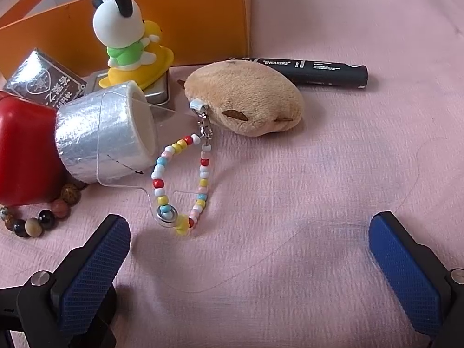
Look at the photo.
Q: Now find how far the coloured bead strap at (167, 213) is from the tan plush at (247, 98). Give it in cm.
A: 5.9
Q: Report the longest visible dimension of the tan plush. Give it in cm.
A: 5.6
